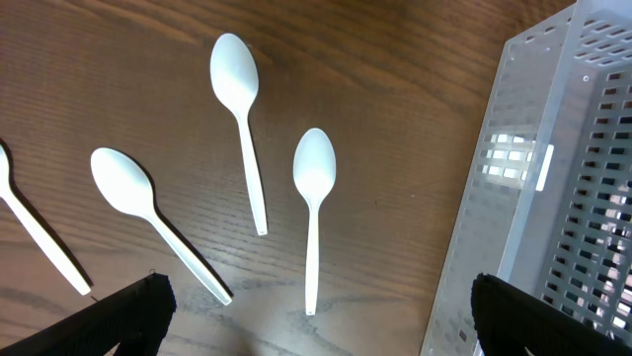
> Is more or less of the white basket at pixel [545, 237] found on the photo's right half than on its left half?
more
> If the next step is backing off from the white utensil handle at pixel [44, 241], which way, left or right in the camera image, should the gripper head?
right
